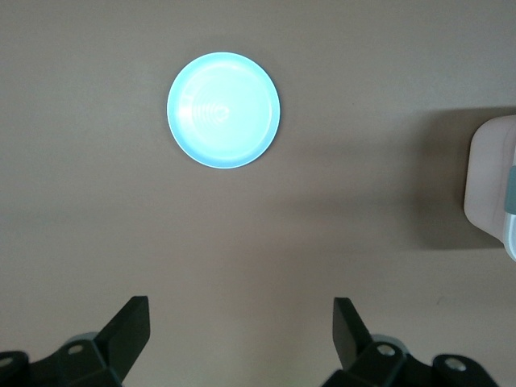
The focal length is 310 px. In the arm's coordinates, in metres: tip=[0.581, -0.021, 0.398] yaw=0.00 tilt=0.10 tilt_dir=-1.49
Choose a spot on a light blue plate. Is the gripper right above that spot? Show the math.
Light blue plate: pixel (222, 105)
Where the gripper would land: (252, 190)
Offset right in the picture ≈ -0.046 m
Offset up in the picture ≈ 0.148 m
Picture right, in the arm's axes = (cos(yaw), sin(yaw)) = (cos(0.00), sin(0.00)) = (1.000, 0.000)
Picture up, in the arm's axes = (-sin(yaw), cos(yaw)) = (0.000, 1.000)
Move = offset right · picture right + offset up · picture up = -0.046 · (1.000, 0.000) + 0.148 · (0.000, 1.000) = (-0.046, 0.148) m
Target = tip + move = (0.581, -0.021) + (-0.046, 0.148) = (0.535, 0.127) m
Distance to move = √((-0.046)² + 0.148²) = 0.155 m
Lined up (within 0.02 m)? 0.155 ≥ 0.02, so no
